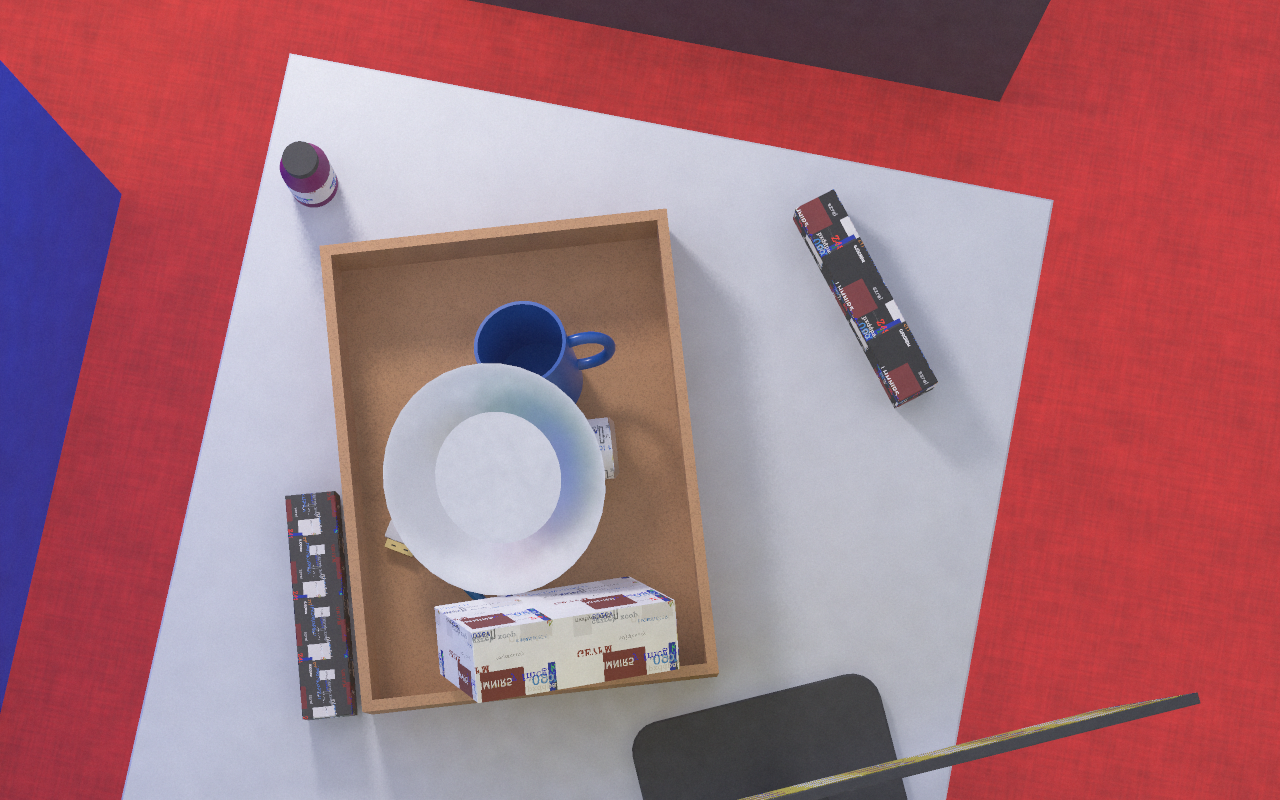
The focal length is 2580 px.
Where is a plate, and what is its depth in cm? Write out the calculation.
Location: (494, 479)
Edge pixels: (494, 363), (494, 594)
Size in the image = 594 - 363 = 231 px
Real size ≈ 19.6 cm
Distance = focal length * real size / size in the image = 2580 * 19.6 / 231 = 218.9 cm
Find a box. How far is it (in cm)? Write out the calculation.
Location: (321, 605)
Edge pixels: (312, 493), (330, 717)
Size in the image = sqrt((330 - 312)^2 + (717 - 493)^2) = 225 px
Real size ≈ 19.2 cm
Distance = focal length * real size / size in the image = 2580 * 19.2 / 225 = 220.2 cm
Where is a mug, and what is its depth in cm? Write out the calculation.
Location: (538, 345)
Edge pixels: (482, 323), (591, 367)
Size in the image = sqrt((591 - 482)^2 + (367 - 323)^2) = 118 px
Real size ≈ 10.5 cm
Distance = focal length * real size / size in the image = 2580 * 10.5 / 118 = 229.6 cm
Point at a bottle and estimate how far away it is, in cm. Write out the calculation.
Location: (308, 174)
Edge pixels: (287, 185), (329, 162)
Size in the image = sqrt((329 - 287)^2 + (185 - 162)^2) = 48 px
Real size ≈ 4.1 cm
Distance = focal length * real size / size in the image = 2580 * 4.1 / 48 = 220.4 cm
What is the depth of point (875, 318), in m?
2.232
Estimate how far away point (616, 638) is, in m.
2.112
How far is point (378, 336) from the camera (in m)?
2.275
